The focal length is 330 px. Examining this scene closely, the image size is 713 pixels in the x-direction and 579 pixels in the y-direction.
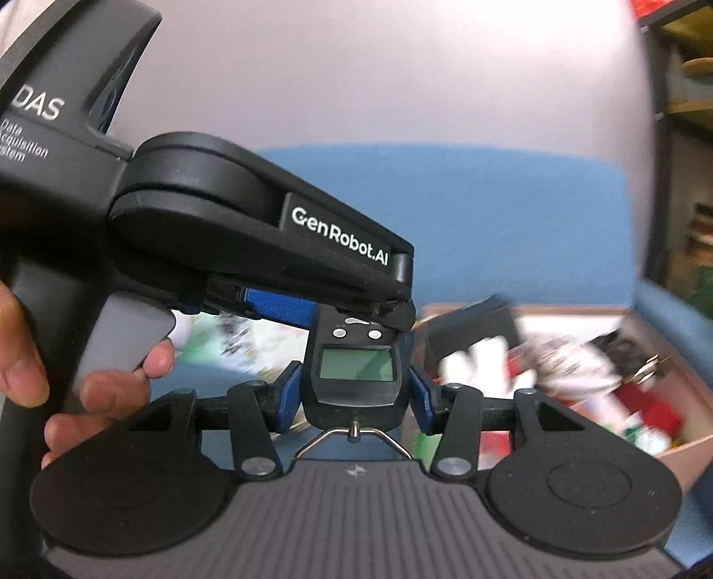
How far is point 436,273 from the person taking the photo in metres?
0.431

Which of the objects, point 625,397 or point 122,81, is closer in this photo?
point 625,397

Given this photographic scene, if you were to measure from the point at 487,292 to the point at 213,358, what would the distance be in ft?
1.432

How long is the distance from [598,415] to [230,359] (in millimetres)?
509

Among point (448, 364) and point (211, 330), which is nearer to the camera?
point (448, 364)

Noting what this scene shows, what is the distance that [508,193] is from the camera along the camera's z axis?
0.415 meters

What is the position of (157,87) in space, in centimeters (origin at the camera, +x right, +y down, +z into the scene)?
(-44.6, -45.5, 52.5)

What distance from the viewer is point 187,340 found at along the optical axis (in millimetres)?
497

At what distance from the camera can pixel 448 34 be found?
0.415m

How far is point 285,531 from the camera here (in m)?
0.040

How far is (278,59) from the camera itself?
0.479 meters

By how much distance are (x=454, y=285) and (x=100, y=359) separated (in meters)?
0.405

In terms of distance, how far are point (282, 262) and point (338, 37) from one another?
567 mm

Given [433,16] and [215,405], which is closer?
[215,405]

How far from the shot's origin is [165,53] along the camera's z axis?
0.492 m

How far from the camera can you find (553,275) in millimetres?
401

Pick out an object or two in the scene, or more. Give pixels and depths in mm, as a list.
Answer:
- blue sofa (490, 214): 418 mm
- black hanging scale (355, 363): 131 mm

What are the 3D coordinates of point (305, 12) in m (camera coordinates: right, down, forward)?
(-0.098, -0.508, 0.434)
